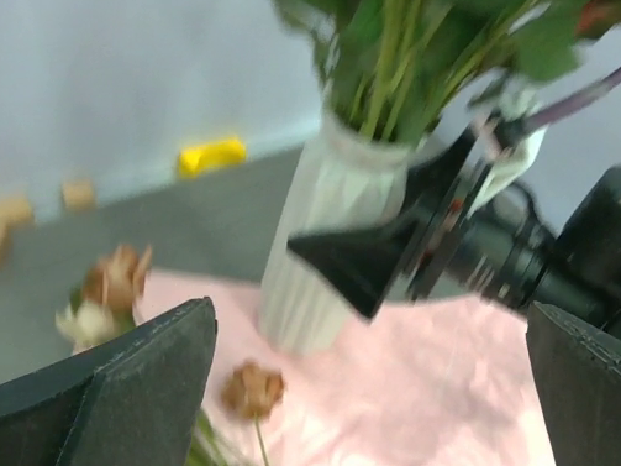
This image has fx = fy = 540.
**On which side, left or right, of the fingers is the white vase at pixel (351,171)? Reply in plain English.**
With respect to the fingers, the white vase at pixel (351,171) is located on the left.

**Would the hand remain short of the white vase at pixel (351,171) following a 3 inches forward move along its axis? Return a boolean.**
true

